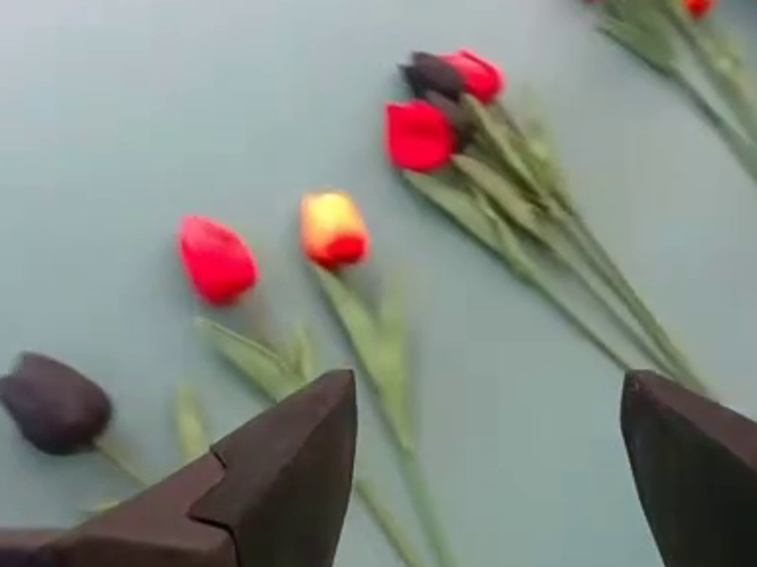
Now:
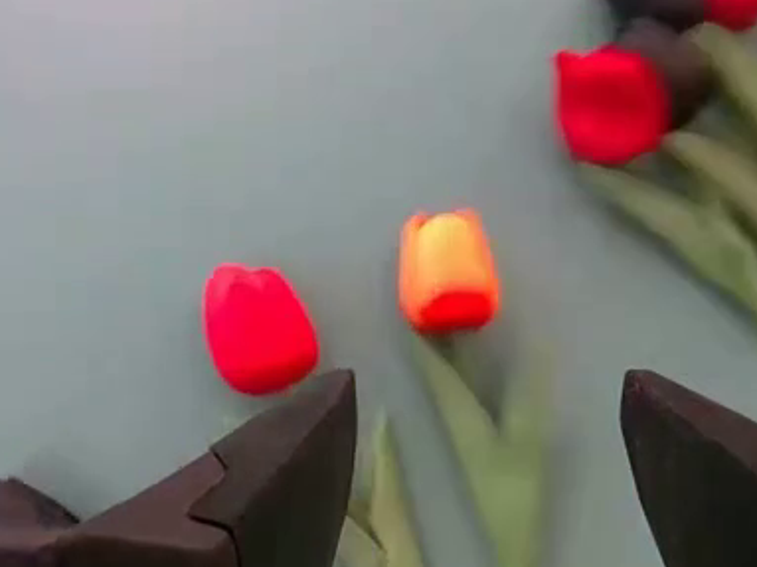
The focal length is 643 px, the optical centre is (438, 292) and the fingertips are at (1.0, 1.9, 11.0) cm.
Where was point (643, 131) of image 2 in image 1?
[439, 153]
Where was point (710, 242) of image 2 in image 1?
[480, 219]
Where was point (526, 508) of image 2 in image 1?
[398, 367]
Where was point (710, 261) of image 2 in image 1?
[481, 230]
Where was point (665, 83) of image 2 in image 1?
[450, 127]
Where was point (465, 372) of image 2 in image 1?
[351, 286]
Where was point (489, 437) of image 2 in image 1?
[372, 321]
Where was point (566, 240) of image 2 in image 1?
[397, 214]
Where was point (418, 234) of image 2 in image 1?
[314, 203]
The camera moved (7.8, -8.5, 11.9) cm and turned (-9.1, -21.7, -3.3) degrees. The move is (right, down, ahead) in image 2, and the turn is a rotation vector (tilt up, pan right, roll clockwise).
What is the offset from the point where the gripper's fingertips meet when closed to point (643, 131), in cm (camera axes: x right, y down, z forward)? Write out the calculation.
Match in image 1: (439, 153)
Lens distortion: small
With the camera's turn undone = (439, 153) rotated by (9.1, 21.7, 3.3) degrees = (715, 32)
Disparity in y = 32 - 131 = -99 px
Pixels from centre = 32 - 292 = -260 px
Depth = (focal length × move down - pixels from centre × move ahead) / disparity = (643 × (-8.5) - (-260) × 11.9) / (-99) = (-5465.5 - (-3094)) / (-99) = -2371.5 / (-99) = 24.0 cm
Right of the camera = (x - centre x) × depth / focal length = (643 - 438) × 24.0 / 643 = 7.7 cm
Down from the camera = (y - centre y) × depth / focal length = (131 - 292) × 24.0 / 643 = -6.0 cm
From the fingertips = (right, down, depth) - fingertips = (7.7, -6.0, 24.0) - (1.0, 1.9, 11.0) = (6.7, -7.9, 13.0) cm
If I closed now, would that point be between the fingertips? no
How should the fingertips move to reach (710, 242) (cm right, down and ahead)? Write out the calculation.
Match in image 1: (480, 219)
Lens distortion: small
With the camera's turn undone = (480, 219) rotated by (9.1, 21.7, 3.3) degrees = (759, 108)
Disparity in y = 108 - 242 = -134 px
Pixels from centre = 108 - 292 = -184 px
Depth = (focal length × move down - pixels from centre × move ahead) / disparity = (643 × (-8.5) - (-184) × 11.9) / (-134) = (-5465.5 - (-2189.6)) / (-134) = -3275.9 / (-134) = 24.4 cm
Right of the camera = (x - centre x) × depth / focal length = (710 - 438) × 24.4 / 643 = 10.3 cm
Down from the camera = (y - centre y) × depth / focal length = (242 - 292) × 24.4 / 643 = -1.9 cm
From the fingertips = (right, down, depth) - fingertips = (10.3, -1.9, 24.4) - (1.0, 1.9, 11.0) = (9.3, -3.8, 13.4) cm
If I closed now, would that point be between the fingertips? no
